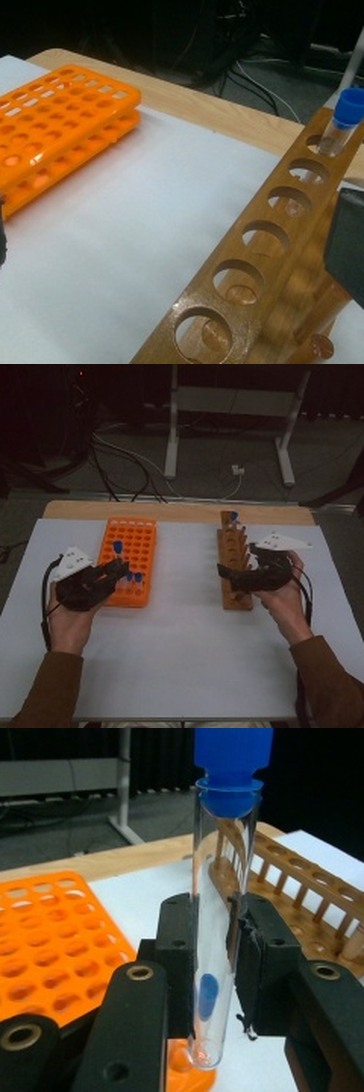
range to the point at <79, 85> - 35.4 cm
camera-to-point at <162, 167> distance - 33.3 cm
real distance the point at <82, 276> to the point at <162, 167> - 13.7 cm
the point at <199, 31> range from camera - 148.4 cm
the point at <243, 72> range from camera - 184.3 cm
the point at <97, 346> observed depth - 20.8 cm
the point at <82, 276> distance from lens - 24.3 cm
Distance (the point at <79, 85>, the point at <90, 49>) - 129.5 cm
